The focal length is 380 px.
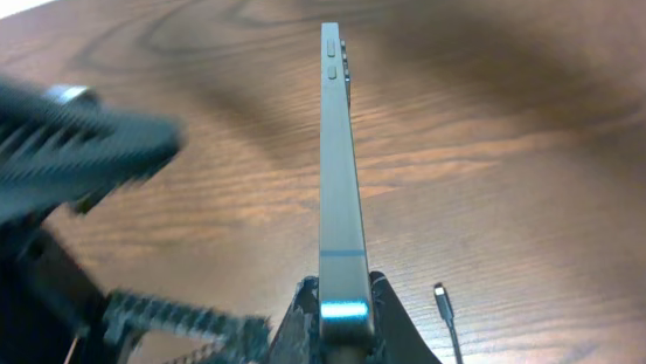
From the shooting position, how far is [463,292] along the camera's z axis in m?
0.36

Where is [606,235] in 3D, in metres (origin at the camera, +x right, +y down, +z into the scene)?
(0.268, 0.051, 0.346)

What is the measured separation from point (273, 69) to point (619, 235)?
0.39m

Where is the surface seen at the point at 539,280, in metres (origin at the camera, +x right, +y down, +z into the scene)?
(0.205, 0.093, 0.352)

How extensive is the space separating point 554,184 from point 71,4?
0.62 m

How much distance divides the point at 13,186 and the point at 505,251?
37.5 centimetres

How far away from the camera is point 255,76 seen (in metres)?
0.44

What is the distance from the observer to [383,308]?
3.19 inches

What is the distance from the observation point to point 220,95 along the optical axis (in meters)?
0.44

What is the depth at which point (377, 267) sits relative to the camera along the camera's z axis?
381mm

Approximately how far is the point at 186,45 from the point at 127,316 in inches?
14.65

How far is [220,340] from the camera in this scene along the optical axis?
6.25 inches

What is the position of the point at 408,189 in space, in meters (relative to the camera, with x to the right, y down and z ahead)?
(0.088, 0.007, 0.387)

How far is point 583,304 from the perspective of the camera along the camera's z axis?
34.2cm

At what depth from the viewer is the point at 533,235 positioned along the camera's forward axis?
358 millimetres

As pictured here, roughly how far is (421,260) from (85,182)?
13.08 inches

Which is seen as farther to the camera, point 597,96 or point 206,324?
point 597,96

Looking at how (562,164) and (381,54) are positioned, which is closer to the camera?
(562,164)

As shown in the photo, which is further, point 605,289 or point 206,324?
point 605,289

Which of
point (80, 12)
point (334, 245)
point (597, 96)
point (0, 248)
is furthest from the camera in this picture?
point (80, 12)

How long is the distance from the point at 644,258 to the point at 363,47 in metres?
0.34

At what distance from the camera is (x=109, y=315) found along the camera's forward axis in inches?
6.90

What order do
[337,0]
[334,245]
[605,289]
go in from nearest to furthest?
1. [334,245]
2. [605,289]
3. [337,0]
